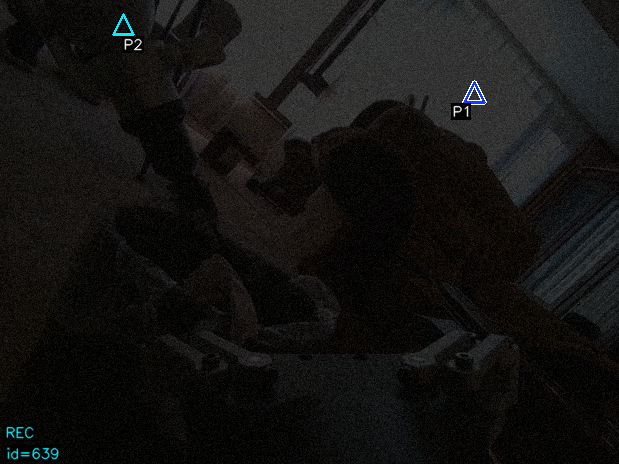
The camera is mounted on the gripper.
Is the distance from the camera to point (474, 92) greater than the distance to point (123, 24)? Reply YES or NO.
YES.

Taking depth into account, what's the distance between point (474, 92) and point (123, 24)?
3.64m.

